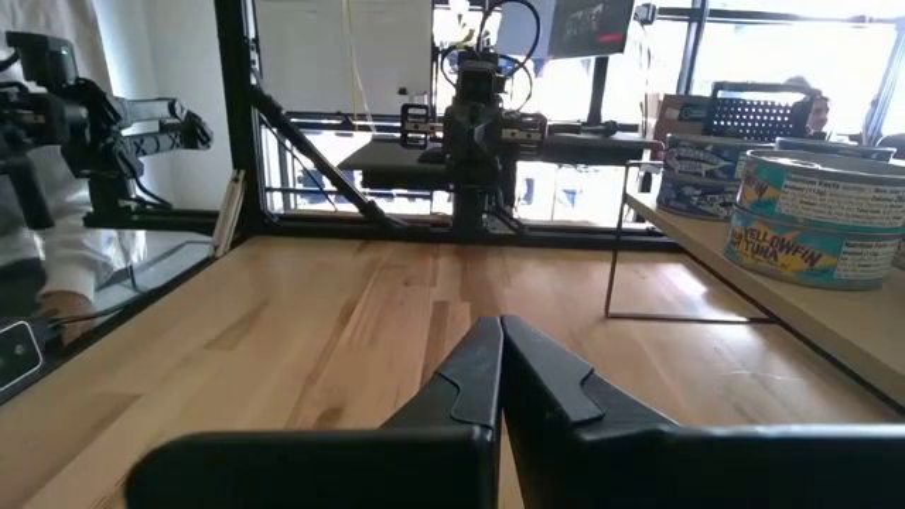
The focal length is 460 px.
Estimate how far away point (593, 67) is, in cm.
155.2
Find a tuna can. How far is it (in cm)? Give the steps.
Location: (825, 259)
Edges: (805, 284), (814, 229)
Apparent size = sqrt((814 - 805)**2 + (284 - 229)**2) = 56 px
True size ~ 3.1 cm
Depth = focal length * true size / apparent size = 460 * 3.1 / 56 = 25.5 cm
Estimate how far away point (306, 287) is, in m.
0.58
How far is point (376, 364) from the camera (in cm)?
42.6
